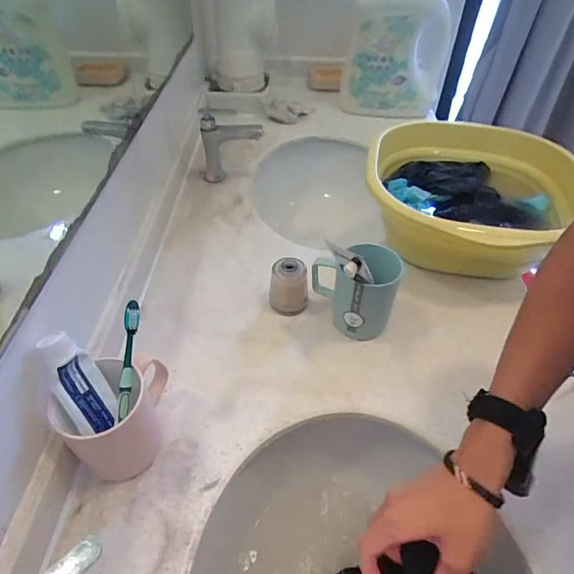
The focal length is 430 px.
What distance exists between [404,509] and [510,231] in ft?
1.203

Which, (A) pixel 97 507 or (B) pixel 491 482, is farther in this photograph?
(A) pixel 97 507

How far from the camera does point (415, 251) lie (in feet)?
2.226

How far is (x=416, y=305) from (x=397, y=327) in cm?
5.4

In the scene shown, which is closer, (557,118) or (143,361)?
(143,361)

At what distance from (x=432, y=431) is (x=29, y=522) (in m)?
0.406

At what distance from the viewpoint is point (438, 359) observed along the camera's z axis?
549 millimetres

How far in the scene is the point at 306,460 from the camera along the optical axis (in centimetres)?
55.3

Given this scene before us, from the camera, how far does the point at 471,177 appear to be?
713 millimetres

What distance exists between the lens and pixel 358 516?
1.764 feet

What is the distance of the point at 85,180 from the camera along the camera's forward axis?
3.285 feet

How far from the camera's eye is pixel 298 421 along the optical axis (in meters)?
0.496

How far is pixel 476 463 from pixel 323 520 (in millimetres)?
264

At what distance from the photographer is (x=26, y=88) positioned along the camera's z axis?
1088 millimetres

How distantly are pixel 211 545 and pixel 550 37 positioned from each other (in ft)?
4.674

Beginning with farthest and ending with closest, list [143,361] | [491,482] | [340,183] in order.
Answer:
[340,183], [143,361], [491,482]

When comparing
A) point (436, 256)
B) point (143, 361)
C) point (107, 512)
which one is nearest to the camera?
point (107, 512)

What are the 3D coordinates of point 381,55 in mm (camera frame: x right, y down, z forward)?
(217, -529, 983)

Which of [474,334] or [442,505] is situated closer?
[442,505]

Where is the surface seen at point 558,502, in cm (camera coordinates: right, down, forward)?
(27.5, 21.8, 43.5)

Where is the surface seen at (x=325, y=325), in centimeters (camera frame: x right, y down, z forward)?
(5.4, 5.4, 59.5)

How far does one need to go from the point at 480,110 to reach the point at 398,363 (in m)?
1.084

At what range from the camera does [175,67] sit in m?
1.043
